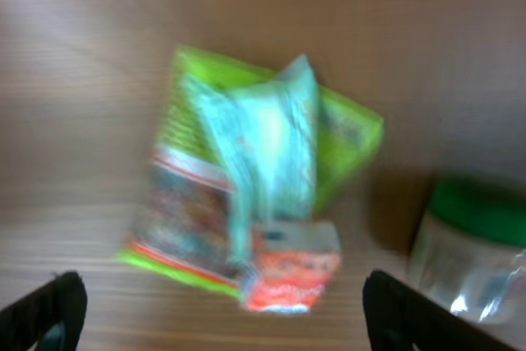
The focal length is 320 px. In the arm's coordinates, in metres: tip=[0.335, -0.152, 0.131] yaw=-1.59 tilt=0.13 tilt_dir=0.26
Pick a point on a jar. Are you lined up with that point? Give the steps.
Jar: at (472, 262)
Going straight down, the gripper lands at: (231, 180)
Gap right in the picture ≈ 0.147 m
Gap up in the picture ≈ -0.046 m
Picture right, in the arm's axes = (cos(yaw), sin(yaw)) = (cos(-1.59), sin(-1.59)) = (-0.019, -1.000)
Picture up, in the arm's axes = (-sin(yaw), cos(yaw)) = (1.000, -0.019)
Move = gap right × picture right + gap up × picture up = 0.147 × (-0.019, -1.000) + (-0.046) × (1.000, -0.019) = (-0.049, -0.146) m
Target = tip + move = (0.335, -0.152) + (-0.049, -0.146) = (0.286, -0.298) m
Distance to move = √((-0.049)² + (-0.146)²) = 0.154 m
Lined up (within 0.02 m)? 0.154 ≥ 0.02, so no
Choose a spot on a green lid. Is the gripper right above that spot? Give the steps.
Green lid: at (483, 205)
Going straight down, the gripper lands at: (231, 180)
Gap right in the picture ≈ 0.157 m
Gap up in the picture ≈ -0.016 m
Picture right, in the arm's axes = (cos(yaw), sin(yaw)) = (cos(-1.59), sin(-1.59)) = (-0.019, -1.000)
Picture up, in the arm's axes = (-sin(yaw), cos(yaw)) = (1.000, -0.019)
Move = gap right × picture right + gap up × picture up = 0.157 × (-0.019, -1.000) + (-0.016) × (1.000, -0.019) = (-0.019, -0.157) m
Target = tip + move = (0.335, -0.152) + (-0.019, -0.157) = (0.316, -0.309) m
Distance to move = √((-0.019)² + (-0.157)²) = 0.158 m
Lined up (within 0.02 m)? 0.158 ≥ 0.02, so no
